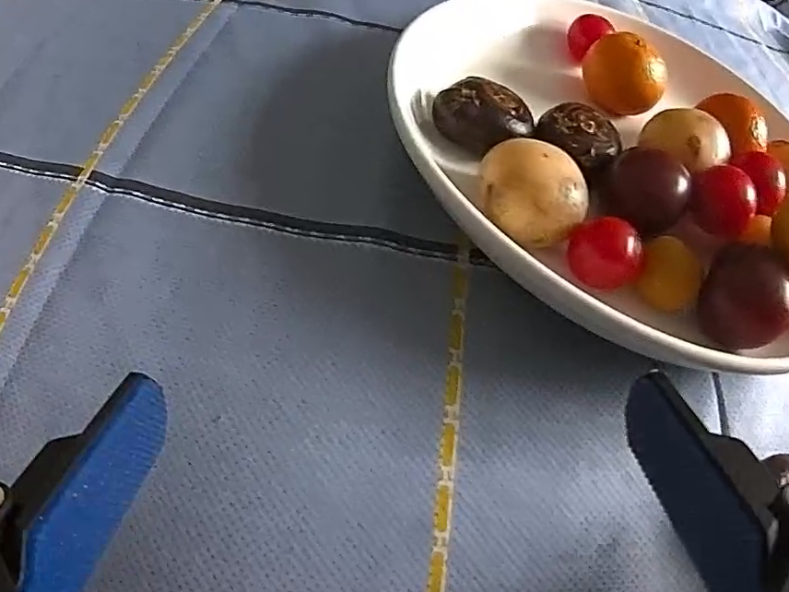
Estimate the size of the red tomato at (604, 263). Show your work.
Physical size ~ 2.6 cm
Opposite edges: (604, 217), (604, 289)
Apparent size = 289 - 217 = 72 px
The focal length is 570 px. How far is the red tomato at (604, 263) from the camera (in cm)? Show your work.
Distance = focal length * physical size / apparent size = 570 * 2.6 / 72 = 20.6 cm
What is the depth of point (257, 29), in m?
0.306
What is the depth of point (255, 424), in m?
0.160
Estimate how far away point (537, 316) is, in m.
0.204
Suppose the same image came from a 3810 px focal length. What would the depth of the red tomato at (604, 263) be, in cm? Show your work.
Distance = focal length * physical size / apparent size = 3810 * 2.6 / 72 = 137.6 cm
